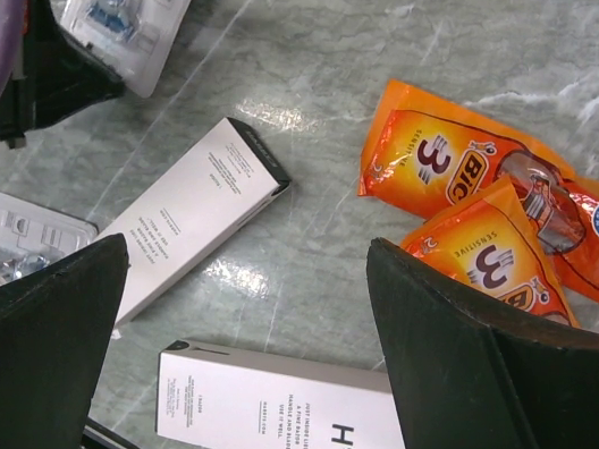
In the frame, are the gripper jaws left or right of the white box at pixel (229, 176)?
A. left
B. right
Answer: B
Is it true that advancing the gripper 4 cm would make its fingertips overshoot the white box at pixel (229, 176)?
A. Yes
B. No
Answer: B
